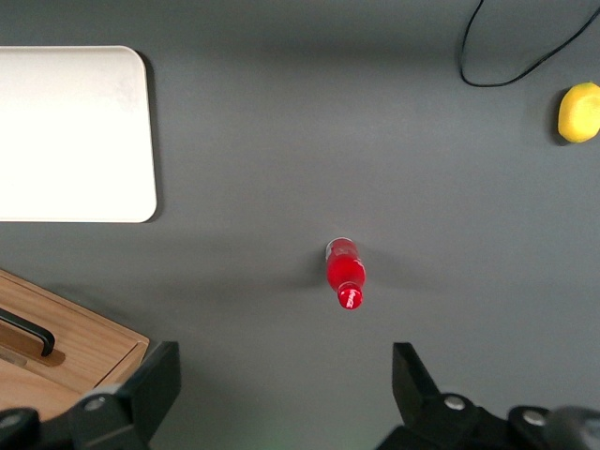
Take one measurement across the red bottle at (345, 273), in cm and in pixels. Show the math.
Physical size ≈ 5.1 cm
Opposite edges: (328, 279), (364, 267)
Size in pixels = √((364 - 328)² + (279 - 267)²) = 38 px
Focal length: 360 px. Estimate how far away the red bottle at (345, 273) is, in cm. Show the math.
Distance from the camera = focal length × physical size / size in pixels = 360 × 5.1 / 38 = 48.3 cm
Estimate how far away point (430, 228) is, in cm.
58.7
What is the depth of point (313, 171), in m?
0.573
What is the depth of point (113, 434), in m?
0.083
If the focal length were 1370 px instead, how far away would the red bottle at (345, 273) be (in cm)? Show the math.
Distance from the camera = focal length × physical size / size in pixels = 1370 × 5.1 / 38 = 183.9 cm
